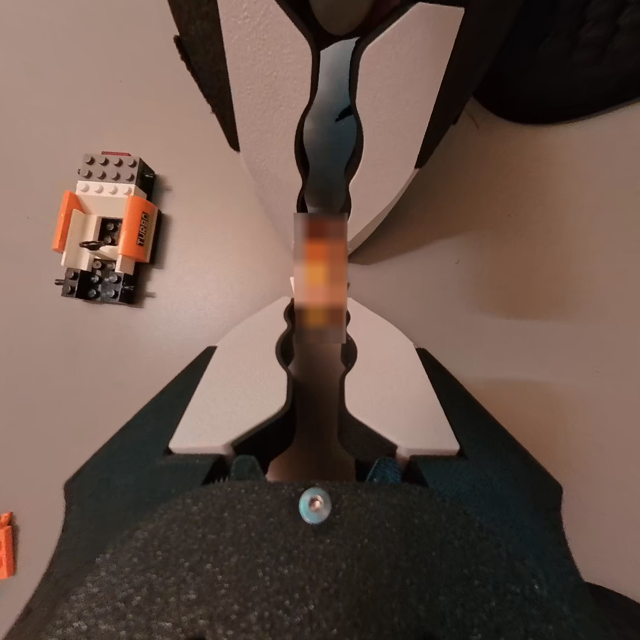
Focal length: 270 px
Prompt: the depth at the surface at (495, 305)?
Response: 5.7 in

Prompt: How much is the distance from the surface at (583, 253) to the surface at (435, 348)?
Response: 3.7 in

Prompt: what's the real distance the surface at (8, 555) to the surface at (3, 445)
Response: 2.1 in

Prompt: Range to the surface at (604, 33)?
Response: 5.3 in

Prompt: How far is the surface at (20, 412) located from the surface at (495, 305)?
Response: 10.5 in

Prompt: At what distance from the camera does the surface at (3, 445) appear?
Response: 5.8 in

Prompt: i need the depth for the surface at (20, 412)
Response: 5.8 in

